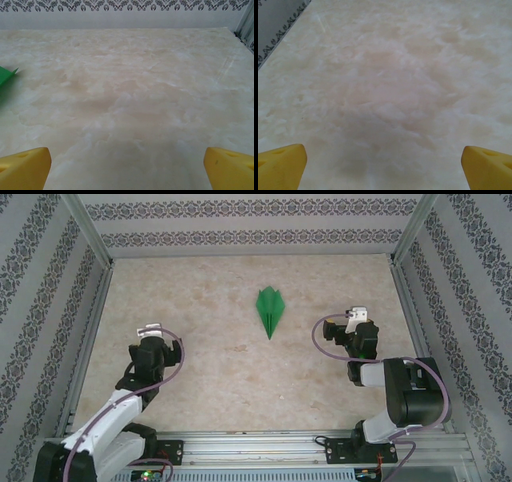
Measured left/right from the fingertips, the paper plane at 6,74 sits 0.205 m left.
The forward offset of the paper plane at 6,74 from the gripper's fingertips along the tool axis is 0.184 m.
